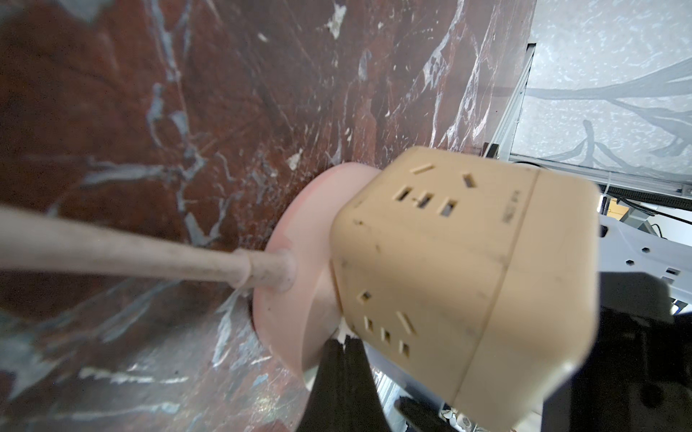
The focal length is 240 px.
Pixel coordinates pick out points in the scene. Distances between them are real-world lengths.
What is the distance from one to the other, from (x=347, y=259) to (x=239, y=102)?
52 mm

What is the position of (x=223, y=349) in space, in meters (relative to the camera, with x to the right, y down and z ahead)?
(-0.046, 0.048, 0.092)

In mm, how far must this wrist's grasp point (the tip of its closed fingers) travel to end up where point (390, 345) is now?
26

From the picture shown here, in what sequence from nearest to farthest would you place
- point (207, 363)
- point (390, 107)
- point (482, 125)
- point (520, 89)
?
point (207, 363), point (390, 107), point (482, 125), point (520, 89)

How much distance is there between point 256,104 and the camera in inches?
2.92

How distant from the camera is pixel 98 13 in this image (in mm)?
45

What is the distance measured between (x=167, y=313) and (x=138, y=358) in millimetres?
13

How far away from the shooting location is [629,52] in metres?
0.401

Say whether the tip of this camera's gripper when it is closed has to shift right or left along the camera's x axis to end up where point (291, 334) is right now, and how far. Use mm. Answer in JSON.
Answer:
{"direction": "left", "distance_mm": 18}

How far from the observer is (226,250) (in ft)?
0.267

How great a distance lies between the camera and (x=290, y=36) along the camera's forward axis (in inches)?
3.00

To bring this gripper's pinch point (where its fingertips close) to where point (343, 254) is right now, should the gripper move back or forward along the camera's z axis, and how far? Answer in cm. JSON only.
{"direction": "back", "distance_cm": 2.9}

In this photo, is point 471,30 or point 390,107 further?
point 471,30

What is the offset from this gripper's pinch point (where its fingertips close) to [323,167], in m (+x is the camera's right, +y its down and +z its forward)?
(-0.009, -0.070, 0.011)

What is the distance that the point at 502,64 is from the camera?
306mm

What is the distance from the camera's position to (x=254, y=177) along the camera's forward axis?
81 mm

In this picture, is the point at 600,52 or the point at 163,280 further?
the point at 600,52

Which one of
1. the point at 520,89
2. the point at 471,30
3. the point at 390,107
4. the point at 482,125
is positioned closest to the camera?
the point at 390,107

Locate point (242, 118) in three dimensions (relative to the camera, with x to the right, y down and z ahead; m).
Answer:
(-0.030, -0.027, 0.072)

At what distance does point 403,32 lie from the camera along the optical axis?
12.2 cm

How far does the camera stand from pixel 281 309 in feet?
0.280

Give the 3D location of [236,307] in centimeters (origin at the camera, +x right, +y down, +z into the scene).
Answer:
(-4.1, 3.3, 9.1)

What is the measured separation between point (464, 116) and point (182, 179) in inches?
10.19

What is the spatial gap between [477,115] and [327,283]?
0.951ft

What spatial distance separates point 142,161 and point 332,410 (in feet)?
0.244

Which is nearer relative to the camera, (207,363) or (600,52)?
(207,363)

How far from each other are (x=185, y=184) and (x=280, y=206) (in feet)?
0.110
